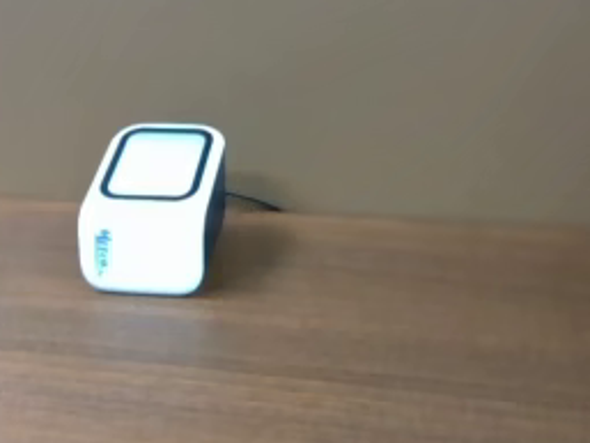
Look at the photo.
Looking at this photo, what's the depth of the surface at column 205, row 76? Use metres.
0.615 metres.
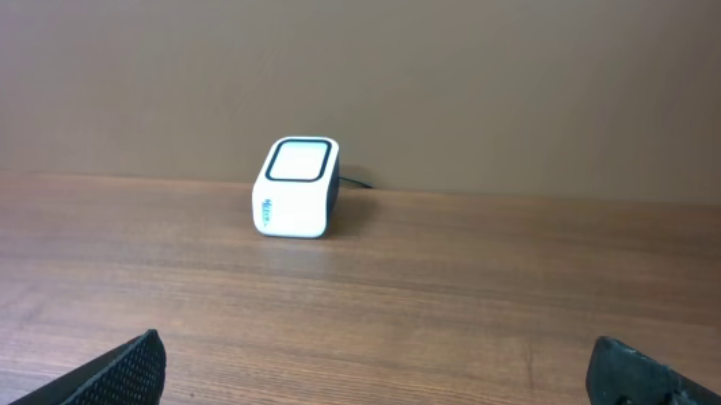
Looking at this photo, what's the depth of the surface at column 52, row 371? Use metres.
0.352 metres.
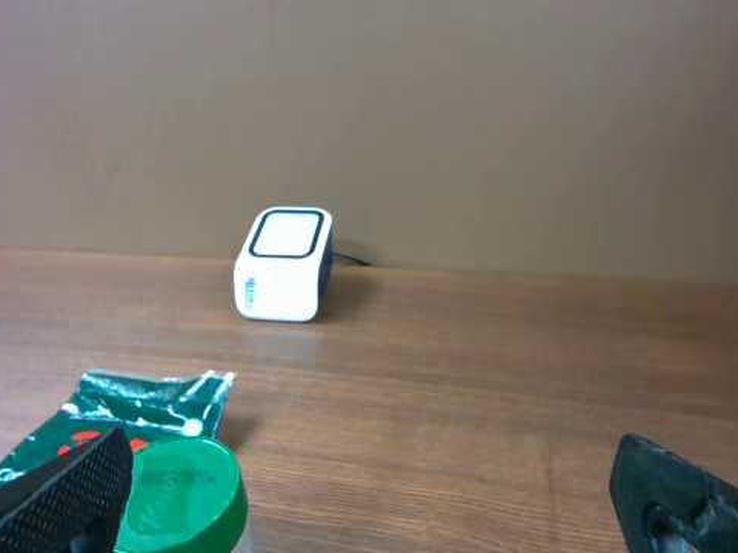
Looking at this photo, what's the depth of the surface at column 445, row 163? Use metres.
0.582 metres.
